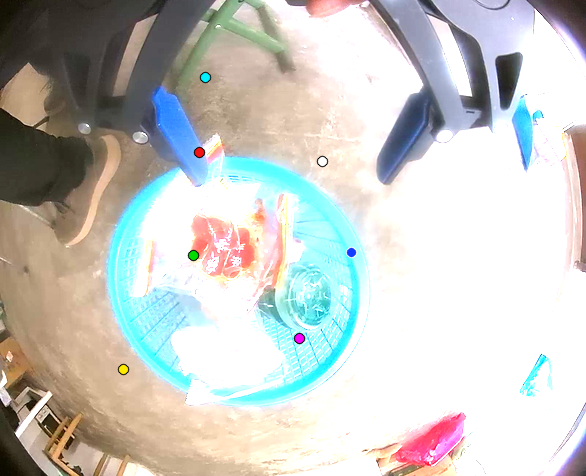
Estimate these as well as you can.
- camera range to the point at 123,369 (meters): 0.431
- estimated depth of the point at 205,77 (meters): 0.347
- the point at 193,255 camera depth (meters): 0.183
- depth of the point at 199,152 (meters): 0.101
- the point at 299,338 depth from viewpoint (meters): 0.274
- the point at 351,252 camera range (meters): 0.187
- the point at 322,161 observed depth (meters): 0.394
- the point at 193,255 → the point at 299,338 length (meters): 0.175
